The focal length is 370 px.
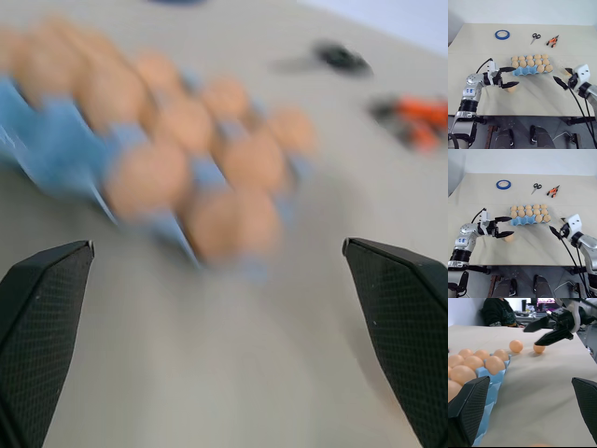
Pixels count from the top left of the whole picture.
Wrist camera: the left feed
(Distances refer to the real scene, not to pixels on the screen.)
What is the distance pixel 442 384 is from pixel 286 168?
0.172 m

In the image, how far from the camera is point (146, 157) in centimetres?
17.9

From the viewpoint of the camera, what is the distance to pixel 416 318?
73 millimetres

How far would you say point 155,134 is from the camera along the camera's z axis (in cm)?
19.4

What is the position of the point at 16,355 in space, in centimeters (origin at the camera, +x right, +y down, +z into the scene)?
(-3.4, 2.2, 5.8)

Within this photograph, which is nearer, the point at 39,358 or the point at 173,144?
the point at 39,358

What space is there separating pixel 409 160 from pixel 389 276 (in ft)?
0.899

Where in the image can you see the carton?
(49, 130)

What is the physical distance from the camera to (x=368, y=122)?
1.154ft

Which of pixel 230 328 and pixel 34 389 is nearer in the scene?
pixel 34 389

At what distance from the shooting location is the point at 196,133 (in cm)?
20.3

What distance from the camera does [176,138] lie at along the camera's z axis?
195 mm

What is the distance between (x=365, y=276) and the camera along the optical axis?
9.5cm

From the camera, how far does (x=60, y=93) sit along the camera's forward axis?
0.201 metres

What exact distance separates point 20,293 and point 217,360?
12.1cm

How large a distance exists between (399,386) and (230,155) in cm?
14.7

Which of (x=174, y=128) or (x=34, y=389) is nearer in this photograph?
(x=34, y=389)

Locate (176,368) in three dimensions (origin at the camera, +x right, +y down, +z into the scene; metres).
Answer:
(-0.021, 0.064, 0.162)
